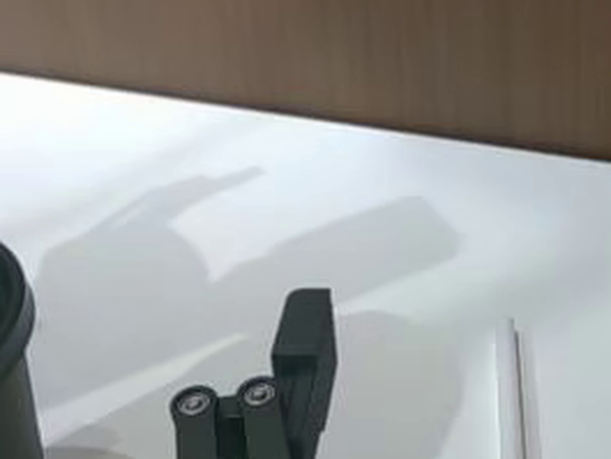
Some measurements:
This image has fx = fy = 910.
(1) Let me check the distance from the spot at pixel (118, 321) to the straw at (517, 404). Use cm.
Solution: 16.1
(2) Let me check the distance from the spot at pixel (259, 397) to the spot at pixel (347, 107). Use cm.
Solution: 34.5
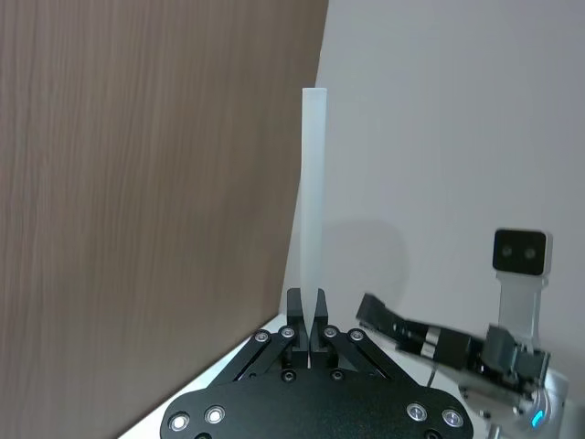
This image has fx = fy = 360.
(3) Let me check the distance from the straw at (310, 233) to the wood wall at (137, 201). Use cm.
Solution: 29.2
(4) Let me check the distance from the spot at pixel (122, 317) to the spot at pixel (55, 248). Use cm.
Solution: 12.5
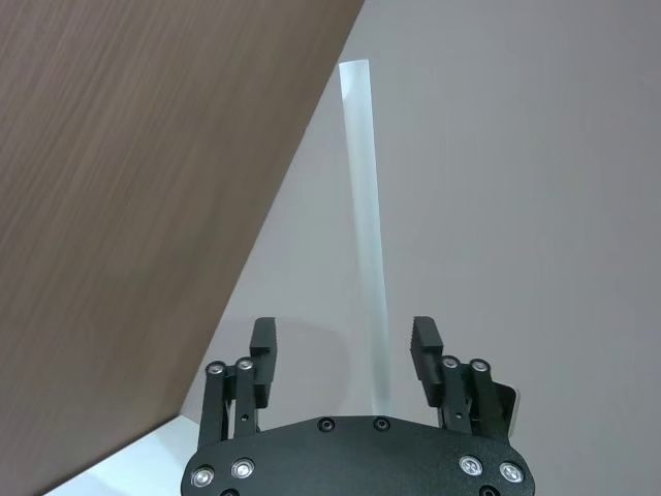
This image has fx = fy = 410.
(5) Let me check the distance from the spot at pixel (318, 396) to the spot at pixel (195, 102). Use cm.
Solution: 51.5
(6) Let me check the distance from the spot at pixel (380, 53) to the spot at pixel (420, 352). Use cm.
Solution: 69.7
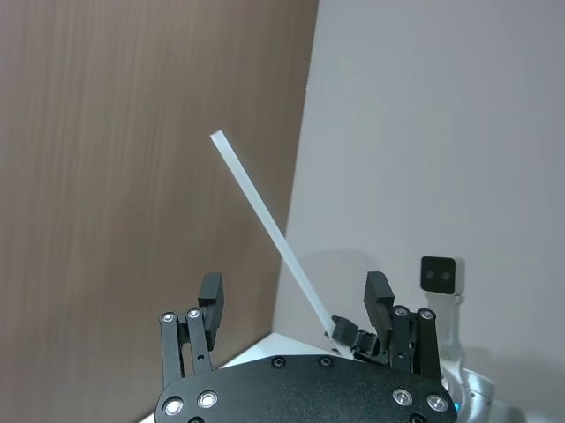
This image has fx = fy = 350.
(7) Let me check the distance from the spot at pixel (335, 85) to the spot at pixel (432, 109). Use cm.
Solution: 22.3
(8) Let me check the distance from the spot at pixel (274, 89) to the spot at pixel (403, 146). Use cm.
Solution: 29.8
